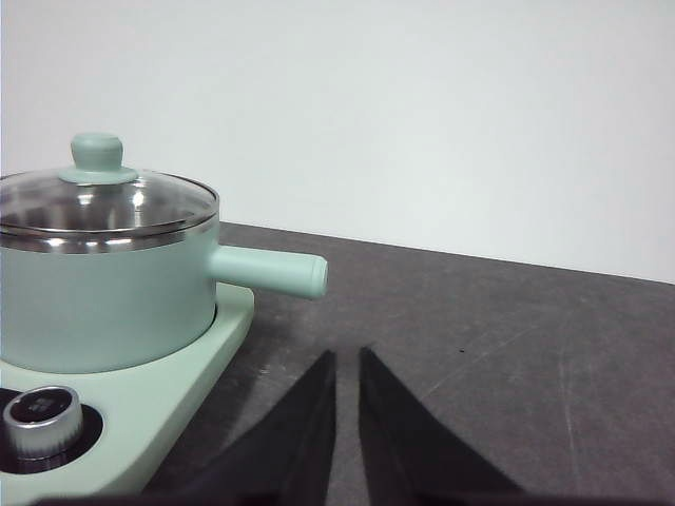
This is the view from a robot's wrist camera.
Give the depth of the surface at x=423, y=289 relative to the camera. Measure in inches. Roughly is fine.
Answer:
24in
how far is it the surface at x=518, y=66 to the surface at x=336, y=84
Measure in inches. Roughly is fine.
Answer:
10in
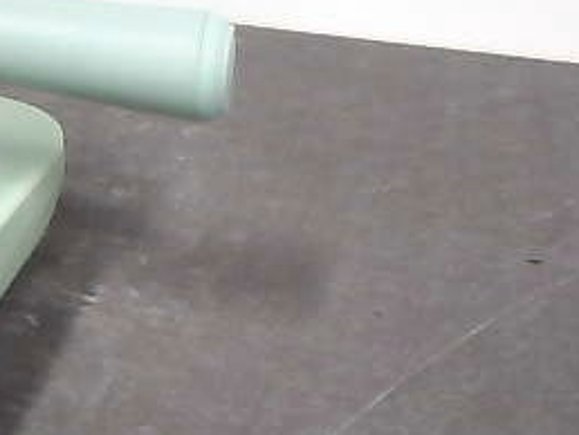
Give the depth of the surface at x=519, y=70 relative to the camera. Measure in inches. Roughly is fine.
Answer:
27in
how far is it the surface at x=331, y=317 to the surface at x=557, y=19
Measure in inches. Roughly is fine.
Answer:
15in
